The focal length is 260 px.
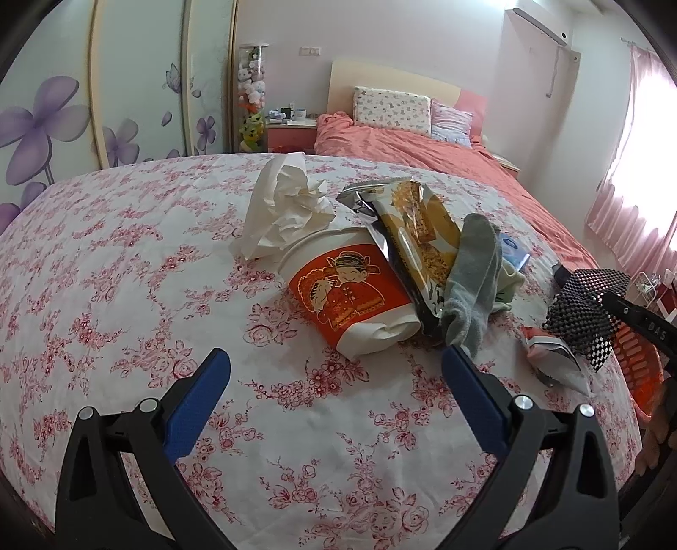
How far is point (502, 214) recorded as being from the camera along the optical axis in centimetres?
37.3

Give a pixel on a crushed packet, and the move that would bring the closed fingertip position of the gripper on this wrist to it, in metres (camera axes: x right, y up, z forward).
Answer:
(554, 359), offset (0.172, -0.031, 0.015)

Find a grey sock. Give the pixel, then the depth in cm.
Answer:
[471,279], 16.6 cm

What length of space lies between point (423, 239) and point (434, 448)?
0.461 feet

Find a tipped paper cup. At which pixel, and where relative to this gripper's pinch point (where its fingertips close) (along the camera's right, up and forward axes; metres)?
(351, 291), offset (0.009, 0.025, 0.028)

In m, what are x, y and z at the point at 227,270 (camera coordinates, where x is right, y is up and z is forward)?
(-0.092, 0.005, 0.207)

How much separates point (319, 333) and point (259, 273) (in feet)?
0.244

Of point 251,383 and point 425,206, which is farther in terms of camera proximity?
point 425,206

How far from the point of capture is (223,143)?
196.3cm

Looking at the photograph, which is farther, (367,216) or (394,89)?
(394,89)

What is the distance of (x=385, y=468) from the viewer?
0.370 feet

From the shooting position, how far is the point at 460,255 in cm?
17.6

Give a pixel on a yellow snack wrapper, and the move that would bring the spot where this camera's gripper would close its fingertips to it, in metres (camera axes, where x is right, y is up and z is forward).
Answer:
[416, 241], offset (0.056, 0.059, 0.046)

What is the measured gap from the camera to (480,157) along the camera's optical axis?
1.751 meters

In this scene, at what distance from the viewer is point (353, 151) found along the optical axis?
1275mm

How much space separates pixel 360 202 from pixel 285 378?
0.116 m

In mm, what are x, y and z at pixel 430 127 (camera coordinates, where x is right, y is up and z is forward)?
(805, 1278, 1882)

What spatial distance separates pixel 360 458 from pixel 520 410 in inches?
3.70

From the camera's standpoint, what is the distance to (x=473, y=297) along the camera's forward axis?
6.29 inches

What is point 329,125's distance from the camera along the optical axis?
1681 mm

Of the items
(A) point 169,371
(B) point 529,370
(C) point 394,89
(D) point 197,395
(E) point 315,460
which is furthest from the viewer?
(C) point 394,89
